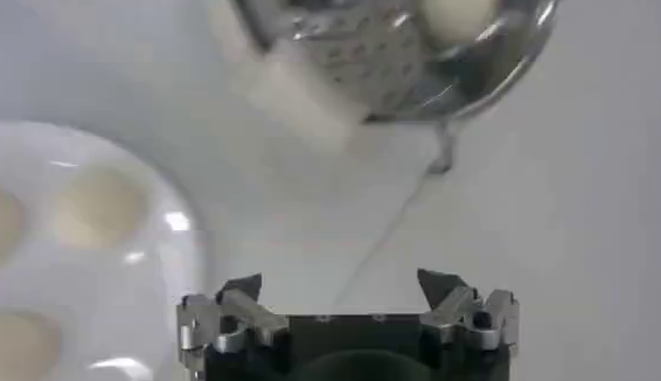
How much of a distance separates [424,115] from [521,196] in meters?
0.220

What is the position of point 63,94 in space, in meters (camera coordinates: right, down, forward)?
(-0.263, -0.094, 0.365)

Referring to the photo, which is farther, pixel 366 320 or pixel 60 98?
pixel 60 98

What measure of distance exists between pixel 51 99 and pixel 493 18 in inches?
16.77

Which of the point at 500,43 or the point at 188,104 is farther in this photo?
the point at 188,104

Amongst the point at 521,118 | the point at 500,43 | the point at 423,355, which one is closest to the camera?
the point at 423,355

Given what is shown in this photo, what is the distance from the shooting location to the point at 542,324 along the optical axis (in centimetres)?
46.3

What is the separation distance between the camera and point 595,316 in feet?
1.608

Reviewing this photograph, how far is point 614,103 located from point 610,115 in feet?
0.056

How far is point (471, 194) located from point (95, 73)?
0.448m

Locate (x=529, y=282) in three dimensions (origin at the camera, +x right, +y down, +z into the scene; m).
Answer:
(0.242, 0.111, 0.464)

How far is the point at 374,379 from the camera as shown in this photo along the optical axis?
10.8 cm

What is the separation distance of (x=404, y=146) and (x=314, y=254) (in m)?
0.174

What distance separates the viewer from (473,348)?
0.408ft

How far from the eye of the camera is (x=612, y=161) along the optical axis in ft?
1.590

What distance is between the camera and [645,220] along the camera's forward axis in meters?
0.496

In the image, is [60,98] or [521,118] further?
[521,118]

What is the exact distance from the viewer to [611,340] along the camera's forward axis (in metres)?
0.505

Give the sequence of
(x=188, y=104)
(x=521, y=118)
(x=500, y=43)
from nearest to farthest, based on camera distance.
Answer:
(x=500, y=43) → (x=188, y=104) → (x=521, y=118)

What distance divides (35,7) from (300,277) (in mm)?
377

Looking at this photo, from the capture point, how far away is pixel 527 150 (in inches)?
19.08

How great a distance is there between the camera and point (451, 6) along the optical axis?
34.0 centimetres

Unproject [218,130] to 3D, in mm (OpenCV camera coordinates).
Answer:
(-129, -69, 437)
